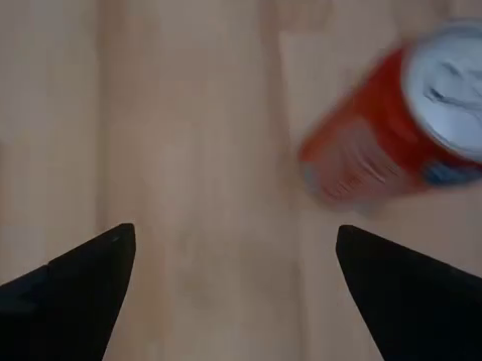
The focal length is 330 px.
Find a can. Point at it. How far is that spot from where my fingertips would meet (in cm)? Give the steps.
Where the fingertips would meet: pixel (240, 242), depth ≈ 11.0 cm
Can: pixel (428, 129), depth ≈ 11.6 cm
Forward = object depth − fingertip depth = 11.6 − 11.0 = 0.6 cm
Right of the fingertips ≈ 6.8 cm
Down from the fingertips ≈ -3.9 cm
Total distance = √(forward² + right² + down²) = √(0.6² + 6.8² + (-3.9)²) = 7.9 cm
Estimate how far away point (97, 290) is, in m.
0.079
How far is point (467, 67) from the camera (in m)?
0.121
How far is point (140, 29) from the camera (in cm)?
25.7
